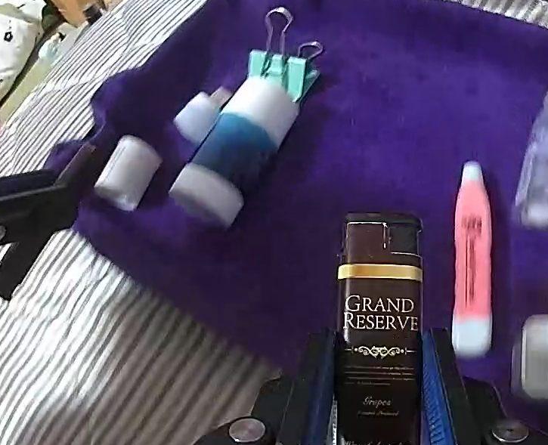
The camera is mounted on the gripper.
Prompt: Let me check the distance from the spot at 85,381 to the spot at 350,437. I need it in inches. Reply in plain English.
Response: The spot at 350,437 lies at a distance from the spot at 85,381 of about 7.1 inches.

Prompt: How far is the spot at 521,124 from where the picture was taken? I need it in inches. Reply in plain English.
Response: The camera is separated from the spot at 521,124 by 8.4 inches.

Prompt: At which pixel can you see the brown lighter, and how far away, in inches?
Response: 379,353, 4.4 inches

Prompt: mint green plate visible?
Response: no

